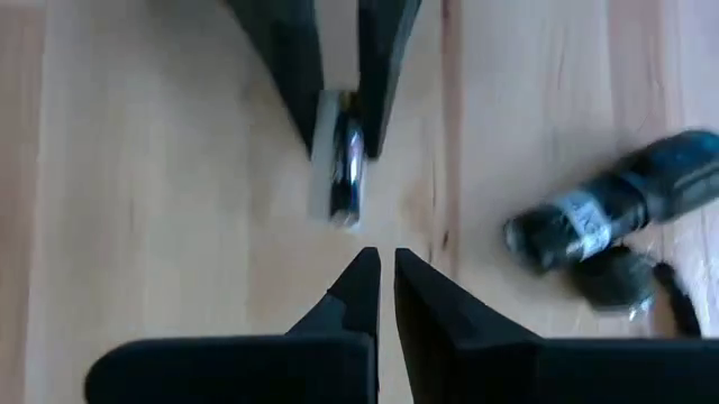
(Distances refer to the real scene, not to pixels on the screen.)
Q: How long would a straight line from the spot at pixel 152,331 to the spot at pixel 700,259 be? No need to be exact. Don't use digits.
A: Twenty-six centimetres
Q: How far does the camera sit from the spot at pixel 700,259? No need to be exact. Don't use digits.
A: Eighteen centimetres
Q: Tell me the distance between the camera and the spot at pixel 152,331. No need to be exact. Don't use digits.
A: Fifteen centimetres
